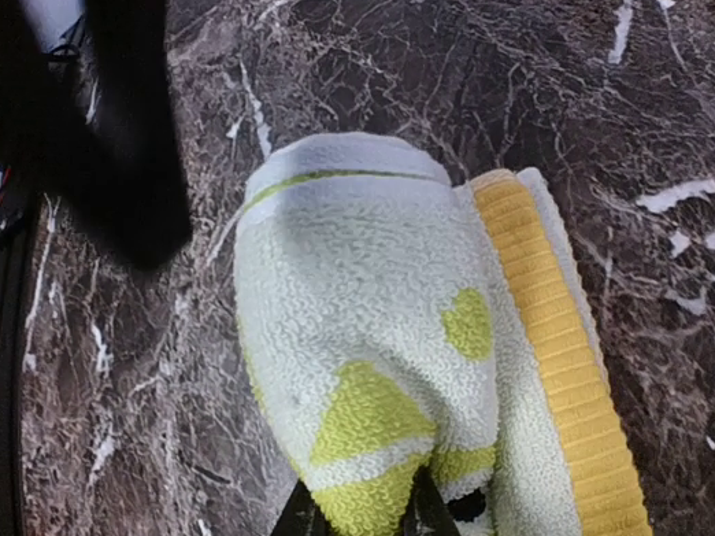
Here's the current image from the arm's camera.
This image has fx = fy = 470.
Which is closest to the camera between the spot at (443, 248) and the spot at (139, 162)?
spot at (139, 162)

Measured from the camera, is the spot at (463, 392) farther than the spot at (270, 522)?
Nope.

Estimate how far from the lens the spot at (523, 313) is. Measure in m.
0.104

